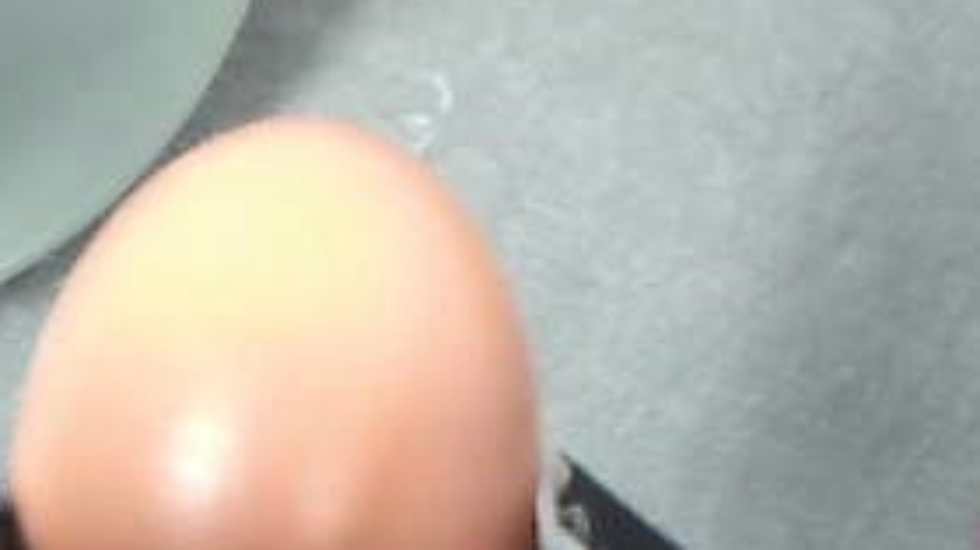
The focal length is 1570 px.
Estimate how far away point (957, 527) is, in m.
0.342
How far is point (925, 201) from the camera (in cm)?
37.2
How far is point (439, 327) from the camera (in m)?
0.114
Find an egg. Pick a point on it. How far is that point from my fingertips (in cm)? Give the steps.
Where the fingertips would meet: at (271, 502), depth ≈ 13.4 cm
Egg: at (271, 467), depth ≈ 10.5 cm
Ahead = object depth − fingertip depth = 10.5 − 13.4 = -2.9 cm
Right of the fingertips ≈ 0.0 cm
Down from the fingertips ≈ -0.8 cm
Total distance = √(ahead² + right² + down²) = √((-2.9)² + 0.0² + (-0.8)²) = 3.0 cm
